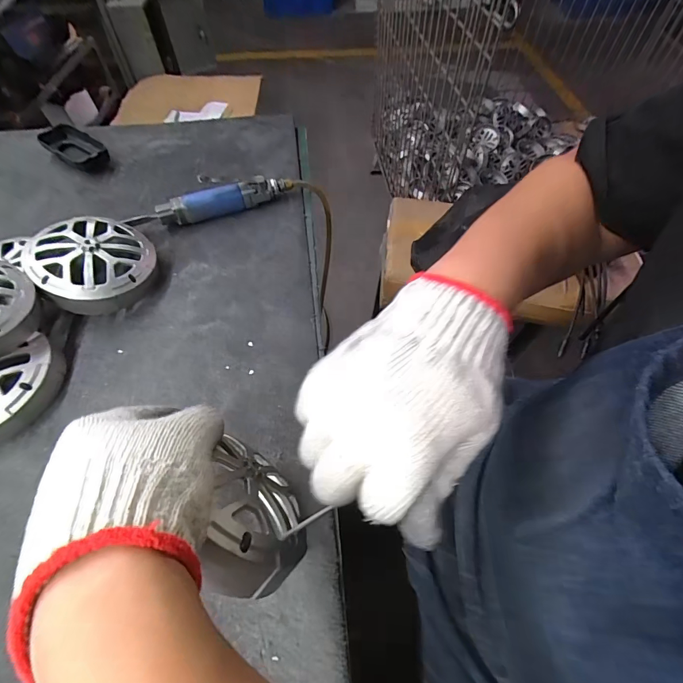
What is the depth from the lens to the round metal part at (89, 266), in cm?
40.0
